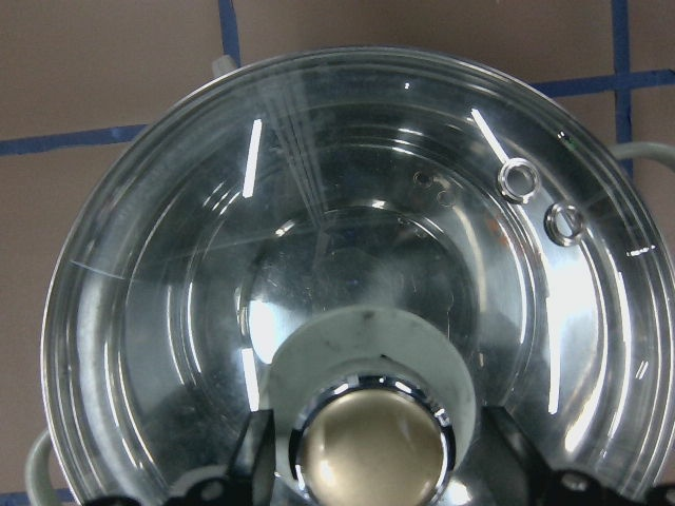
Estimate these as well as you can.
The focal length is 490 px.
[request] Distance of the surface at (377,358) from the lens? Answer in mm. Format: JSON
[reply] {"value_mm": 143}
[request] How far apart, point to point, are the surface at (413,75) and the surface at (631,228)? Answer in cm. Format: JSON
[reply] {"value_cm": 9.9}
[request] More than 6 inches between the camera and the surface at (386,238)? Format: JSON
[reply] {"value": true}
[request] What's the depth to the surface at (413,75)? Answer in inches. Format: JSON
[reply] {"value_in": 7.0}
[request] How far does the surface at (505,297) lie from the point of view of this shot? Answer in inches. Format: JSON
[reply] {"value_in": 10.5}
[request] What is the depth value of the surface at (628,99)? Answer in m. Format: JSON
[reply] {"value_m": 0.303}
